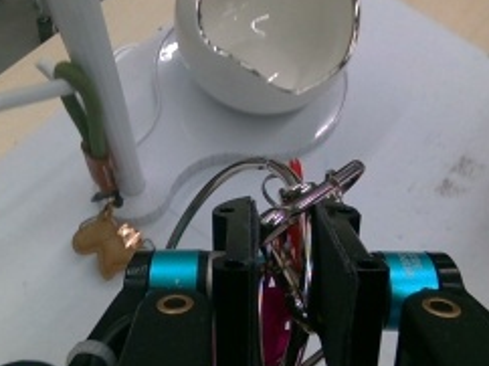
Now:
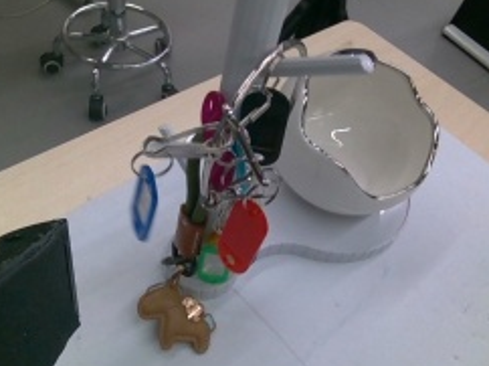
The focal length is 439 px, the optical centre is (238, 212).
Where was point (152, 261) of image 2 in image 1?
[84, 200]
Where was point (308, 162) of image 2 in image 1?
[218, 69]
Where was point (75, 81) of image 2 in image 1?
[18, 5]
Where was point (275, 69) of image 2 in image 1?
out of view
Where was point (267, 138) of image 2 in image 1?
moved
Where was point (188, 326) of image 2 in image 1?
[127, 254]
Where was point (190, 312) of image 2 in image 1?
[128, 240]
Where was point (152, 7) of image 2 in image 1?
out of view
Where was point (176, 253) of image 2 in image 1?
[99, 189]
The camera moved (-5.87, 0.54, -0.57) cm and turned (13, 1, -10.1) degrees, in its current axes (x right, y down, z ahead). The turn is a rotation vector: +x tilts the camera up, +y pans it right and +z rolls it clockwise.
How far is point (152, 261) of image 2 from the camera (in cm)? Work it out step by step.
Match in image 1: (84, 200)
Lens distortion: small
Corrected for the turn = (84, 200) rotated by (-13, -1, 10.1) degrees = (69, 272)
Shift in x = 69 - 152 = -83 px
Pixels from centre = 69 - 238 = -169 px
Depth = (focal length × move right - pixels from centre × move ahead) / shift = (439 × (-5.87) - (-169) × (-0.57)) / (-83) = (-2576.93 - 96.33) / (-83) = -2673.26 / (-83) = 32.2 cm
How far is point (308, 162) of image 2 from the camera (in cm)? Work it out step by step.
Match in image 1: (218, 69)
Lens distortion: small
Corrected for the turn = (218, 69) rotated by (-13, -1, 10.1) degrees = (227, 171)
Shift in x = 227 - 308 = -81 px
Pixels from centre = 227 - 238 = -11 px
Depth = (focal length × move right - pixels from centre × move ahead) / shift = (439 × (-5.87) - (-11) × (-0.57)) / (-81) = (-2576.93 - 6.27) / (-81) = -2583.2 / (-81) = 31.9 cm
